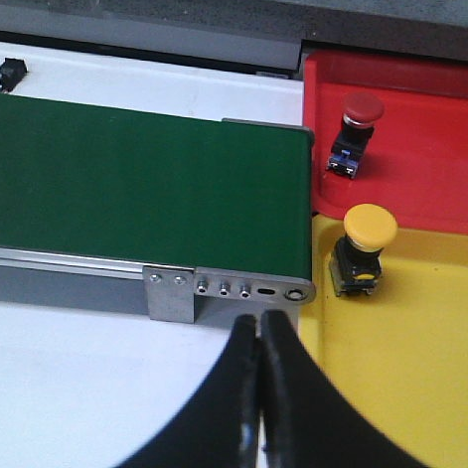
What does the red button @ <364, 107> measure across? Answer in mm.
A gripper closing on the red button @ <364, 107> needs an opening of about 35 mm.
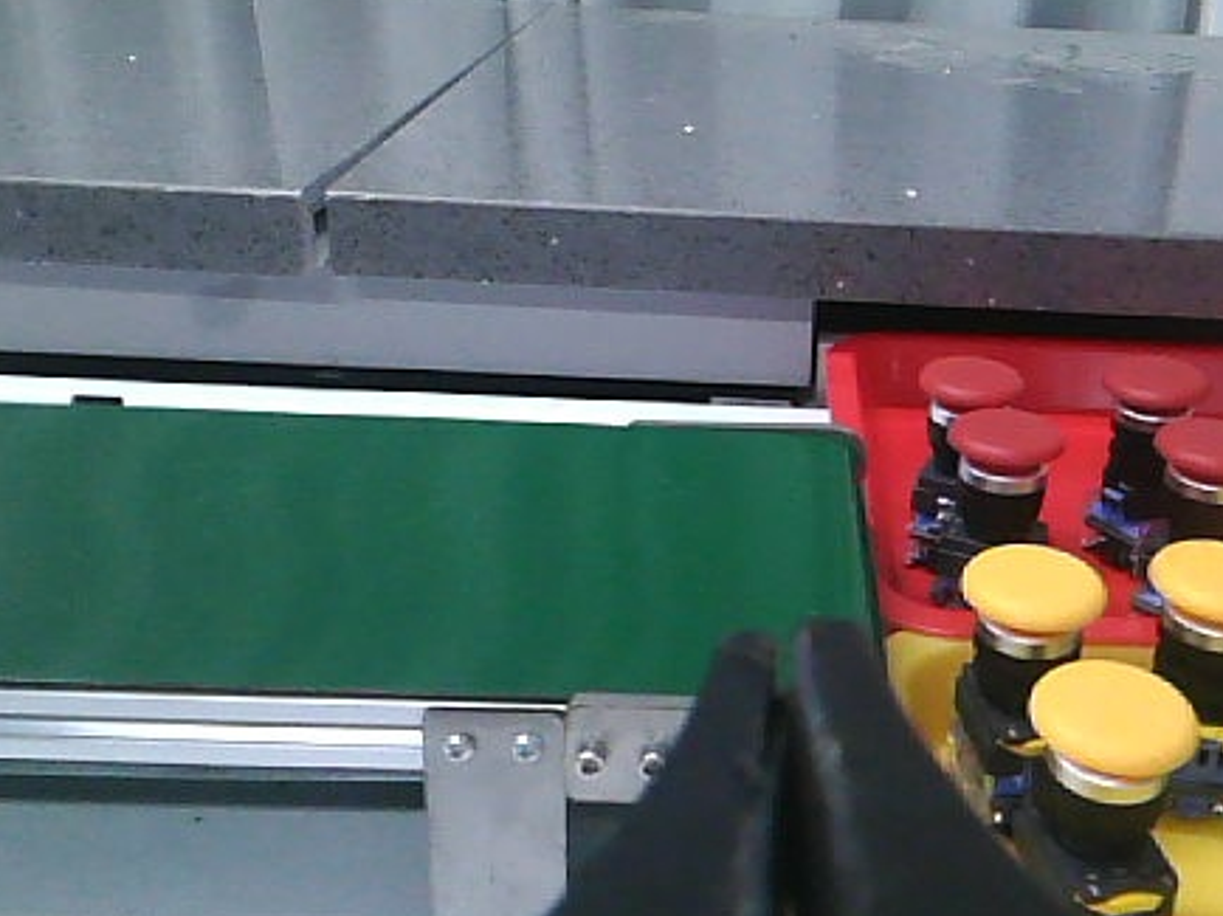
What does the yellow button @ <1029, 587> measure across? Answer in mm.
A gripper closing on the yellow button @ <1029, 587> needs an opening of about 38 mm.
